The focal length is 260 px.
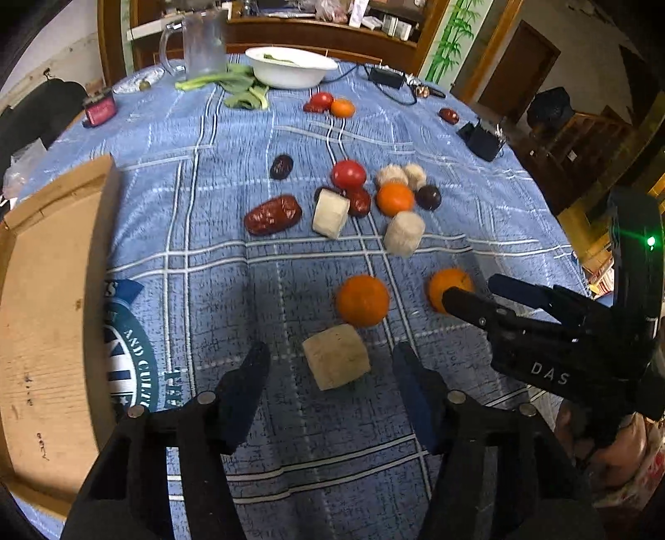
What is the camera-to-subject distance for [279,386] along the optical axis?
0.142m

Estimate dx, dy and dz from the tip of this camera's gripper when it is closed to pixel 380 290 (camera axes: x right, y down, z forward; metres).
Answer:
(0.031, -0.028, 0.029)

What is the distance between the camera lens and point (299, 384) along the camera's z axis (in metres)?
0.146

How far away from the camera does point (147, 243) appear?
0.164m

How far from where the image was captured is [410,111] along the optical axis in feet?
1.182

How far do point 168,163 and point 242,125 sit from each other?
100 mm

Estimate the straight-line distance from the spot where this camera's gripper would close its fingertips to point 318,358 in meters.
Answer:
0.010

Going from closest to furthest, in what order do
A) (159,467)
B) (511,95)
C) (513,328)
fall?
(159,467), (513,328), (511,95)

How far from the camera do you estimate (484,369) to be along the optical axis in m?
0.170

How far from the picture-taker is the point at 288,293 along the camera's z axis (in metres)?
0.171

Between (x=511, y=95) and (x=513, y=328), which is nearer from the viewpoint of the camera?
(x=513, y=328)

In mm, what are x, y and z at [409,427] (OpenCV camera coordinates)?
(51, 97, 143)

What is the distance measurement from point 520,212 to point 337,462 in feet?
1.254

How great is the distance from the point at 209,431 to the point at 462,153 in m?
0.436

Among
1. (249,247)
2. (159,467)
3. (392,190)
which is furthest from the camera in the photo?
(392,190)

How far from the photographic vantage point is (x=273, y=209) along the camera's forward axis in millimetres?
177

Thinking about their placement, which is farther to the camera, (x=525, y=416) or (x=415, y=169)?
(x=415, y=169)

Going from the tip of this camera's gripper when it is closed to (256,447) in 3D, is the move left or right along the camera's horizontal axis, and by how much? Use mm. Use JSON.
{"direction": "left", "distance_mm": 43}

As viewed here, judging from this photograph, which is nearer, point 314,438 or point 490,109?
point 314,438

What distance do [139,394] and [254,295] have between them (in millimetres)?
107

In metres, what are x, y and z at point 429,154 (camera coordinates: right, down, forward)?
(0.133, -0.169, 0.298)

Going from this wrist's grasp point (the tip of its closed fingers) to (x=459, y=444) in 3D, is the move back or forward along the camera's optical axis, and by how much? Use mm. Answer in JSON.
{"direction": "back", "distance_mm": 78}

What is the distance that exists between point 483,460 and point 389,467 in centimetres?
11.0

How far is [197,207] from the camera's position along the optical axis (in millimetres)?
188

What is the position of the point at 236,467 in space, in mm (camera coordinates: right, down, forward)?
(-54, 106, 109)

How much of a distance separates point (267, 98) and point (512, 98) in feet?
15.865

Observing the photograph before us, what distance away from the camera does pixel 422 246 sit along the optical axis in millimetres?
215
